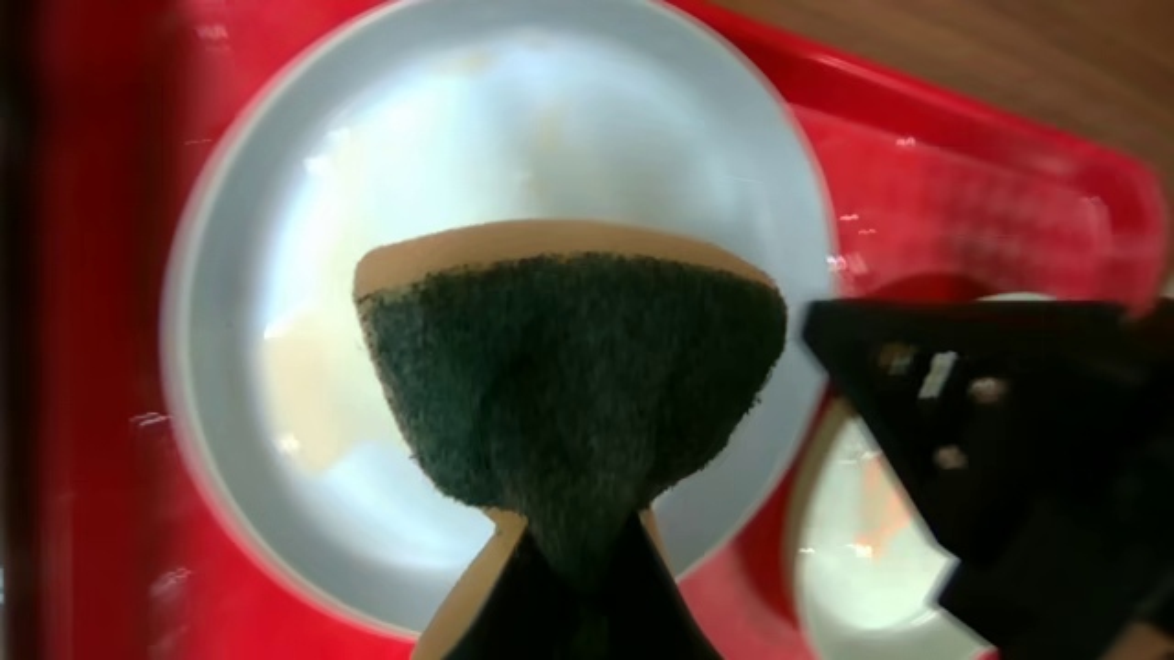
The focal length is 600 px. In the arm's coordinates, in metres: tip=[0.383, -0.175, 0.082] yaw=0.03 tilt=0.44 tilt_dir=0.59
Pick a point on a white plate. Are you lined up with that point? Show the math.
White plate: at (479, 110)
Where the gripper would land: (471, 381)
Offset right in the image ≈ 0.004 m
Offset up in the image ≈ 0.076 m
Image right, in the arm's axes = (cos(yaw), sin(yaw)) = (cos(0.03), sin(0.03)) = (1.000, 0.030)
Image up, in the arm's axes = (-sin(yaw), cos(yaw)) = (-0.030, 1.000)
Move = offset right × image right + offset up × image up = 0.004 × (1.000, 0.030) + 0.076 × (-0.030, 1.000) = (0.002, 0.076) m
Target = tip + move = (0.383, -0.175) + (0.002, 0.076) = (0.385, -0.099) m
Distance to move = √(0.002² + 0.076²) = 0.076 m
Lined up (within 0.02 m)? 0.076 ≥ 0.02, so no
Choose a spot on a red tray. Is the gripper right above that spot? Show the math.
Red tray: at (976, 195)
Where the gripper would land: (471, 381)
Offset right in the image ≈ 0.204 m
Offset up in the image ≈ 0.056 m
Image right, in the arm's axes = (cos(yaw), sin(yaw)) = (cos(0.03), sin(0.03)) = (1.000, 0.030)
Image up, in the arm's axes = (-sin(yaw), cos(yaw)) = (-0.030, 1.000)
Move = offset right × image right + offset up × image up = 0.204 × (1.000, 0.030) + 0.056 × (-0.030, 1.000) = (0.202, 0.062) m
Target = tip + move = (0.383, -0.175) + (0.202, 0.062) = (0.585, -0.113) m
Distance to move = √(0.202² + 0.062²) = 0.211 m
Lined up (within 0.02 m)? 0.211 ≥ 0.02, so no
